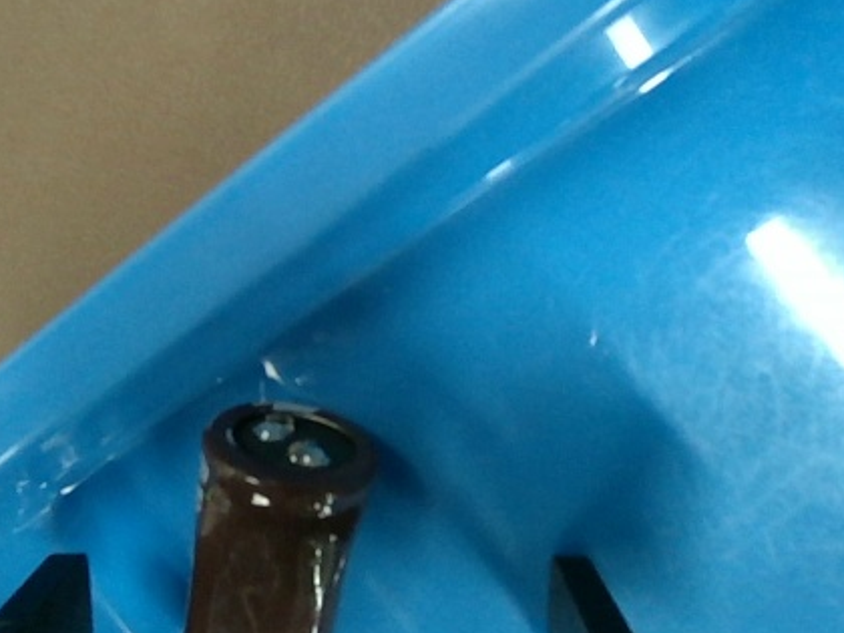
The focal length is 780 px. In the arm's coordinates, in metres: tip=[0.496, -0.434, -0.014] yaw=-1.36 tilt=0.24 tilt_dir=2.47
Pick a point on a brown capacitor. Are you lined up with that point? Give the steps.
Brown capacitor: pixel (270, 593)
Going straight down, the gripper lands at: (319, 600)
Offset right in the image: about 0.001 m
Offset up in the image: about 0.025 m
Image right, in the arm's axes = (cos(yaw), sin(yaw)) = (cos(-1.36), sin(-1.36)) = (0.209, -0.978)
Image up, in the arm's axes = (-sin(yaw), cos(yaw)) = (0.978, 0.209)
Move = offset right * image right + offset up * image up = 0.001 * (0.209, -0.978) + 0.025 * (0.978, 0.209) = (0.025, 0.004) m
Target = tip + move = (0.496, -0.434) + (0.025, 0.004) = (0.521, -0.430) m
Length of the move = sqrt(0.025^2 + 0.004^2) = 0.025 m
Lined up (within 0.02 m)? 0.025 >= 0.02, so no
